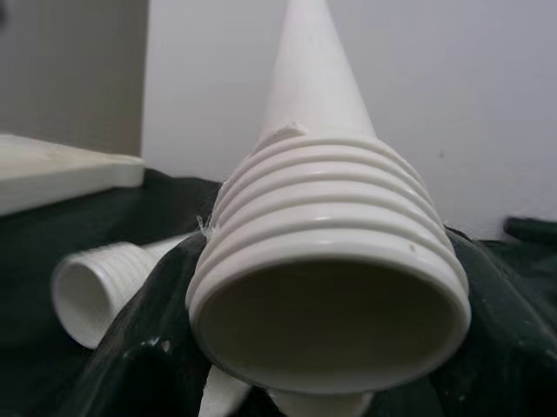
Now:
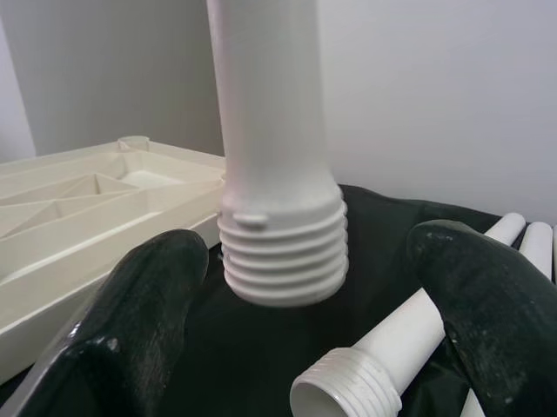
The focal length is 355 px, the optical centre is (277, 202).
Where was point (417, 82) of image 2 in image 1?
[242, 85]
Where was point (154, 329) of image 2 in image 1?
on the gripper
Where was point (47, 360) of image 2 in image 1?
on the gripper
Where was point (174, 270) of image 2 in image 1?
on the gripper
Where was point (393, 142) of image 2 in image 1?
[224, 137]
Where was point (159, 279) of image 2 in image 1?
on the gripper
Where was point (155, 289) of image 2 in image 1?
on the gripper
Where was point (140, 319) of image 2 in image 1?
on the gripper
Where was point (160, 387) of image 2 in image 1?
on the gripper
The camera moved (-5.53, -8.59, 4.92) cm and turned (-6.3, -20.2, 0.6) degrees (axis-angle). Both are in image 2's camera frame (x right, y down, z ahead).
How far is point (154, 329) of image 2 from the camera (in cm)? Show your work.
Same point in image 1: it moves with the camera, so can't triangulate
Estimated depth ≈ 6.6 cm
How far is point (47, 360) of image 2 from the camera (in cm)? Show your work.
Same point in image 1: it moves with the camera, so can't triangulate
Estimated depth ≈ 5.5 cm
